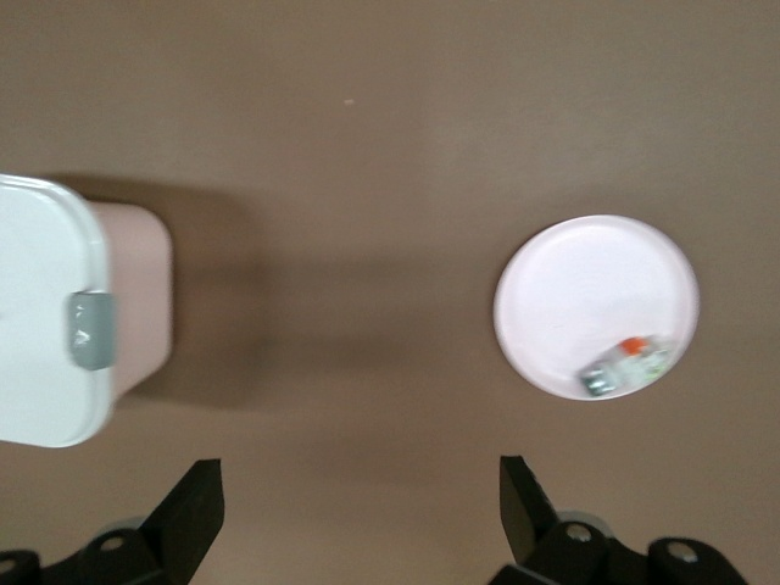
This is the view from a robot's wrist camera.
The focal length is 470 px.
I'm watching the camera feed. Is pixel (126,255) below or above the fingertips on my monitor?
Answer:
above
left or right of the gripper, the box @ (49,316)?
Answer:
left
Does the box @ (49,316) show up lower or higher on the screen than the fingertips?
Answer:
higher
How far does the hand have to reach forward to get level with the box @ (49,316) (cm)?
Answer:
23.4 centimeters
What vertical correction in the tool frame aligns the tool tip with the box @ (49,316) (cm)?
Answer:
up: 1.5 centimeters
